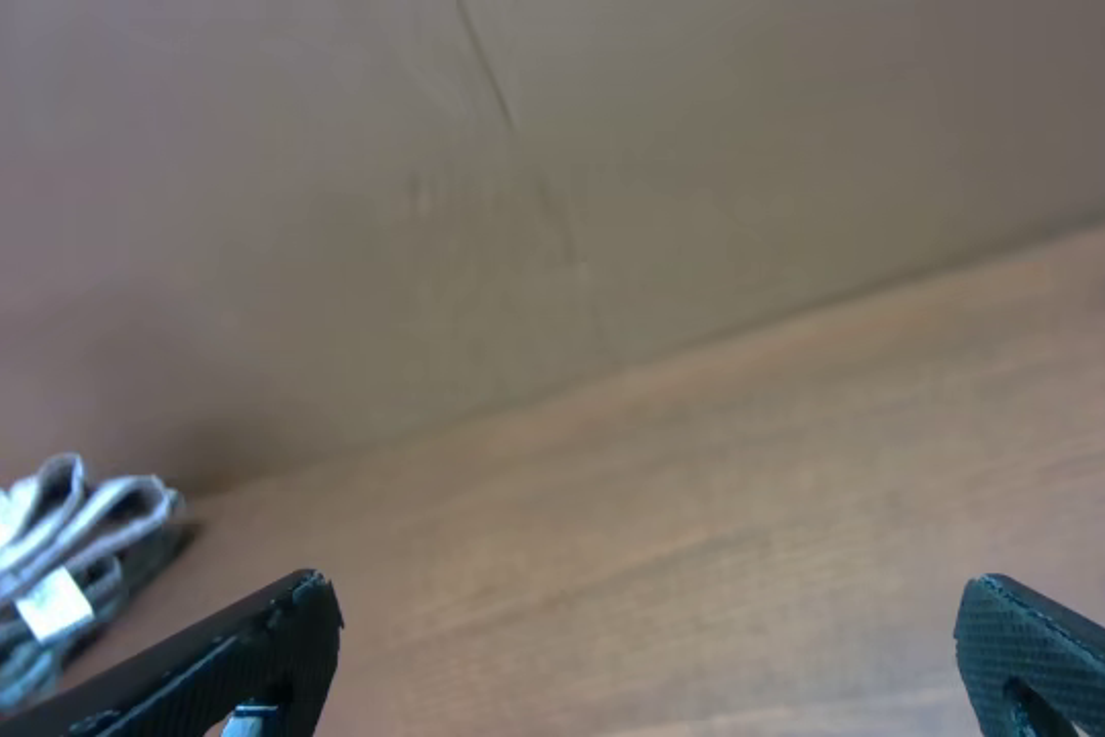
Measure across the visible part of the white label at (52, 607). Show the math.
Actual span ≈ 4.8 cm
Endpoints: (37, 584), (68, 630)
Span in the image = sqrt((68 - 37)^2 + (630 - 584)^2) = 55 px
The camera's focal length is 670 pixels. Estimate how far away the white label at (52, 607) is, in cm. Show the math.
Distance = focal length * actual span / span in the image = 670 * 4.8 / 55 = 58.5 cm
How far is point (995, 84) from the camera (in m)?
0.511
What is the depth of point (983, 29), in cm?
49.1
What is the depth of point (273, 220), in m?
0.576
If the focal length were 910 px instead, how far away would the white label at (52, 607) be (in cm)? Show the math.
Distance = focal length * actual span / span in the image = 910 * 4.8 / 55 = 79.4 cm
